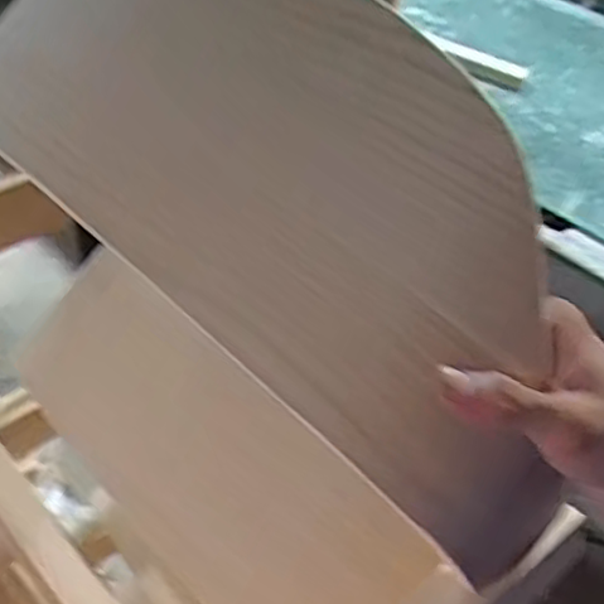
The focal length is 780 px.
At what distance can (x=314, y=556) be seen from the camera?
44.7 cm

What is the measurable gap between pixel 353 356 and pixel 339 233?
5.1 centimetres

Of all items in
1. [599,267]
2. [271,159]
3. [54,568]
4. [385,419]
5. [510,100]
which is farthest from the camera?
[510,100]

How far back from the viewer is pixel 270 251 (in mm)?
332

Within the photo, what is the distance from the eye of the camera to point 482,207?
31.5 centimetres

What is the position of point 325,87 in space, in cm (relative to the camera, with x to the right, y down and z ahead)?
(1.0, -9.3, 34.5)

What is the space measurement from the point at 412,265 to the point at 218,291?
82 millimetres

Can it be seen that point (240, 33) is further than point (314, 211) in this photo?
Yes

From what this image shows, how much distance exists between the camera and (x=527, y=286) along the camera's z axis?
323 millimetres

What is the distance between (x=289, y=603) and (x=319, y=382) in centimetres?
19.2

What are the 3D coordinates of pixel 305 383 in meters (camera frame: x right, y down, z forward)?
(0.002, 0.033, 0.316)

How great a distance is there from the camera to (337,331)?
315mm

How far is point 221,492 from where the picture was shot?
48.6cm

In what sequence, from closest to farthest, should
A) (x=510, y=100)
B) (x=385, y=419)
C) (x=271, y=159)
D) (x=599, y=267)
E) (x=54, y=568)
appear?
1. (x=385, y=419)
2. (x=271, y=159)
3. (x=54, y=568)
4. (x=599, y=267)
5. (x=510, y=100)

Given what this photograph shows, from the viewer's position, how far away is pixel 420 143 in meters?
0.326

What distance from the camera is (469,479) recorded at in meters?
0.316

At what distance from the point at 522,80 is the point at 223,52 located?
1.499 m

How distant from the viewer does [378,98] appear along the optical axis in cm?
33.6

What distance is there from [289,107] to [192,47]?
72 millimetres

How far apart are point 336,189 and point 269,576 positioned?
9.57 inches

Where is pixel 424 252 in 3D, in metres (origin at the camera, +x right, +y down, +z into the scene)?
(0.049, -0.020, 0.315)

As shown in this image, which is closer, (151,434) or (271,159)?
(271,159)

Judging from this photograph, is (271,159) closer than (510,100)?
Yes
